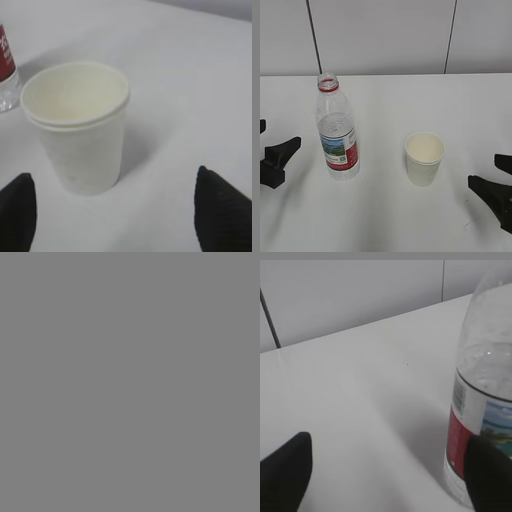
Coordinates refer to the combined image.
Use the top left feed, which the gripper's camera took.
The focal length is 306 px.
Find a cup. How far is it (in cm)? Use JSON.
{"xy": [77, 126], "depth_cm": 19.2}
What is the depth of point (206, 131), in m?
0.299
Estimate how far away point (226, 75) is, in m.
0.372
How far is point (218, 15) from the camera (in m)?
0.536
